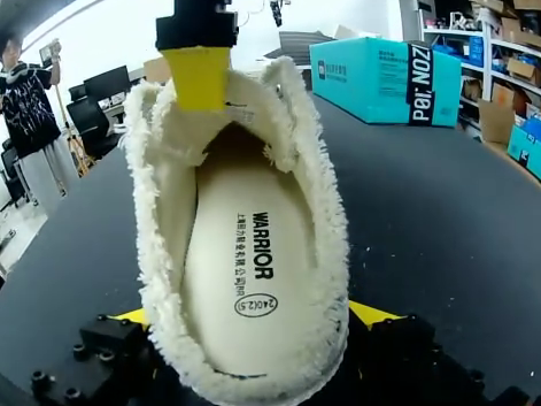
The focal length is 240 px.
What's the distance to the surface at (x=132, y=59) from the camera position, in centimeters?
I'd estimate 249.5 centimeters.

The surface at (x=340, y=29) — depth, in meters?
It's about 2.735 meters away.

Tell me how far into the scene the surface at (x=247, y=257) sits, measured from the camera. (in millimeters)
It's 111 millimeters away.

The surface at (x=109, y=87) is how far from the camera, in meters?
Depth: 2.334 meters.

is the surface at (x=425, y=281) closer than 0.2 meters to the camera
Yes.

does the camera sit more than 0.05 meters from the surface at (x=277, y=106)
Yes.

